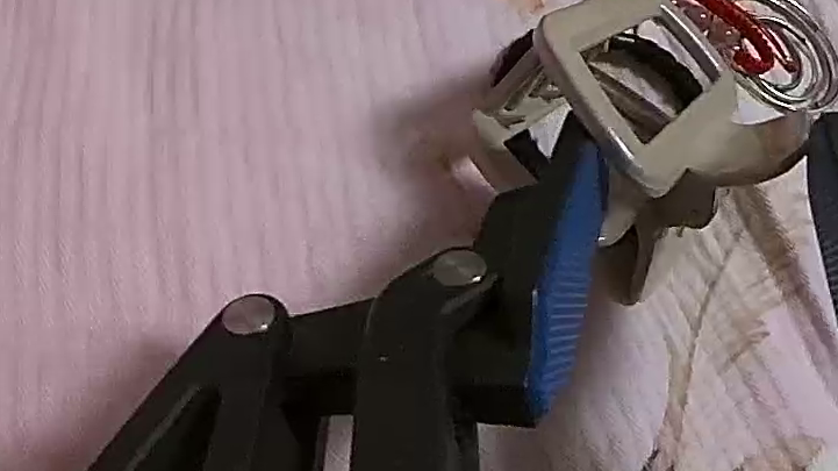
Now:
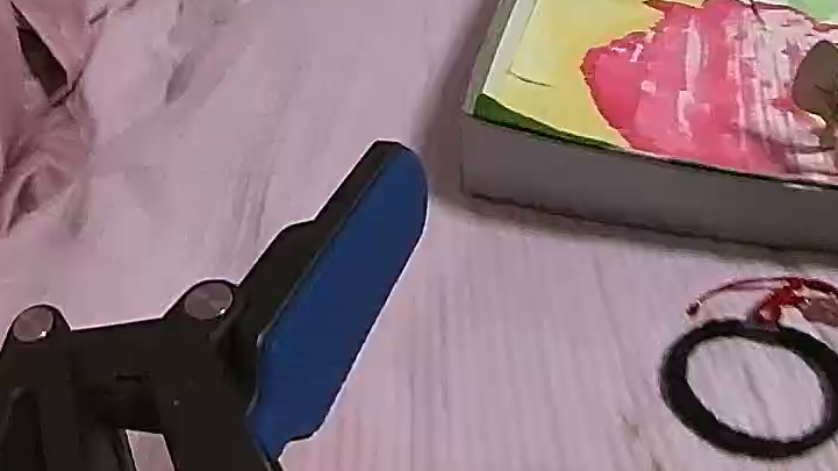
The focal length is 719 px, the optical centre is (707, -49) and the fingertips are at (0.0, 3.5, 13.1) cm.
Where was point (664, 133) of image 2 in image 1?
out of view
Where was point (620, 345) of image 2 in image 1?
[420, 27]
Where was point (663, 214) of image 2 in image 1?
out of view
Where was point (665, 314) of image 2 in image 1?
out of view
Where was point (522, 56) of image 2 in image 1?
out of view
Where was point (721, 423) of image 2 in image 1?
[540, 146]
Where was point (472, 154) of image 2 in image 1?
out of view
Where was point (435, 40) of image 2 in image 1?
out of view
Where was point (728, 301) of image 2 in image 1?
out of view
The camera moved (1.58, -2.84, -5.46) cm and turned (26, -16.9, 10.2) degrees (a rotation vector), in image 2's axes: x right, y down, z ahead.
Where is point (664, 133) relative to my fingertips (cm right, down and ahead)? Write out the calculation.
Match in image 1: out of view, so can't triangulate
Depth by eye ≈ 29.7 cm
Right of the camera ≈ -1.8 cm
Down from the camera ≈ 7.7 cm
Offset = (right, down, depth) - fingertips = (-1.8, 7.7, 29.7) - (0.0, 3.5, 13.1) = (-1.8, 4.2, 16.6) cm
Would the fingertips close on that exact spot? no
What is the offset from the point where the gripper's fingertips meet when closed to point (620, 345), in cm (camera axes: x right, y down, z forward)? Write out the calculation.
Match in image 1: (420, 27)
Lens distortion: too large to triangulate
Depth by eye ≈ 18.9 cm
Right of the camera ≈ -2.6 cm
Down from the camera ≈ 11.7 cm
Offset = (right, down, depth) - fingertips = (-2.6, 11.7, 18.9) - (0.0, 3.5, 13.1) = (-2.6, 8.2, 5.8) cm
Would the fingertips close on that exact spot? no
